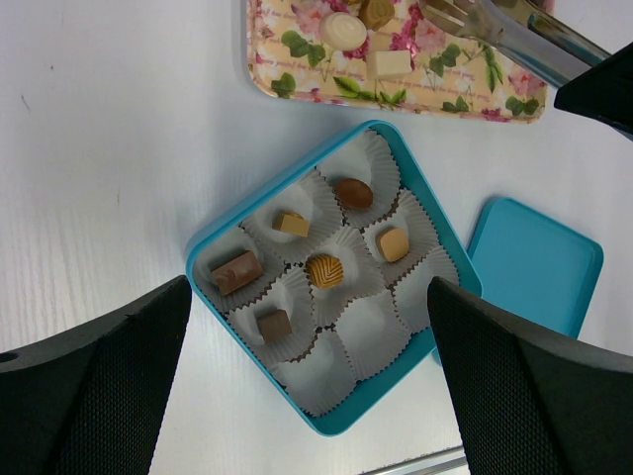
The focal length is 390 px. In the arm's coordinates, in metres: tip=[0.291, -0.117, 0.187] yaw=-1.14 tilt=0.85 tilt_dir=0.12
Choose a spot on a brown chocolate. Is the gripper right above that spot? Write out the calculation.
Brown chocolate: pixel (238, 272)
Where the gripper would land: (240, 248)
Error right in the image ≈ -0.003 m
Error up in the image ≈ -0.017 m
Image right, in the arm's axes = (cos(yaw), sin(yaw)) = (cos(-1.14), sin(-1.14)) = (0.418, -0.909)
Image up, in the arm's axes = (-sin(yaw), cos(yaw)) = (0.909, 0.418)
Move = error right * image right + error up * image up = -0.003 * (0.418, -0.909) + (-0.017) * (0.909, 0.418) = (-0.017, -0.004) m
New position = tip + move = (0.291, -0.117) + (-0.017, -0.004) = (0.274, -0.121) m
Distance to move = sqrt((-0.017)^2 + (-0.004)^2) = 0.017 m
Lined up (within 0.02 m)? 0.017 < 0.02, so yes
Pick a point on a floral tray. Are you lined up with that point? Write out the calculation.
Floral tray: pixel (460, 78)
Where the gripper would land: (240, 248)
Error right in the image ≈ 0.203 m
Error up in the image ≈ 0.151 m
Image right, in the arm's axes = (cos(yaw), sin(yaw)) = (cos(-1.14), sin(-1.14)) = (0.418, -0.909)
Image up, in the arm's axes = (-sin(yaw), cos(yaw)) = (0.909, 0.418)
Move = error right * image right + error up * image up = 0.203 * (0.418, -0.909) + 0.151 * (0.909, 0.418) = (0.222, -0.121) m
New position = tip + move = (0.291, -0.117) + (0.222, -0.121) = (0.513, -0.238) m
Distance to move = sqrt(0.222^2 + (-0.121)^2) = 0.253 m
Lined up (within 0.02 m)? 0.253 >= 0.02, so no
